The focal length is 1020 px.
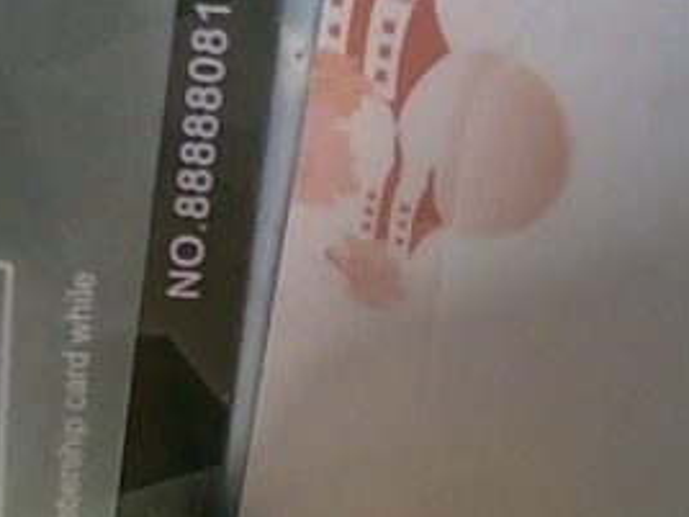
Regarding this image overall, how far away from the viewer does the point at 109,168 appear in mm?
76

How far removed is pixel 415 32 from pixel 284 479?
0.038 meters

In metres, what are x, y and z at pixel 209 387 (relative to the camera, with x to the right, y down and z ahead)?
(-0.011, 0.011, 0.084)

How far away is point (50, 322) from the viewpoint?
8.0 cm

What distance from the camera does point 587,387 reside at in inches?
2.87

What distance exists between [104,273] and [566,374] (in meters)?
0.036

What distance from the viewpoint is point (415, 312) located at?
0.244 feet

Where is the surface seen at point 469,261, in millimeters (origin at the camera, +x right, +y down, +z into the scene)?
(8, 0, 72)

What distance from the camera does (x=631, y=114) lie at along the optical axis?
66mm

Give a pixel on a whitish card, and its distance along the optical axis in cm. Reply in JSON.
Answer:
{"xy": [592, 327], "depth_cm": 7.2}

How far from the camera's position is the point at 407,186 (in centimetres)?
7.2

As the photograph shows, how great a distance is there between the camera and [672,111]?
65 mm

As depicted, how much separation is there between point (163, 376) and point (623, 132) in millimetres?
41

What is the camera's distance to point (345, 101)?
2.83 inches
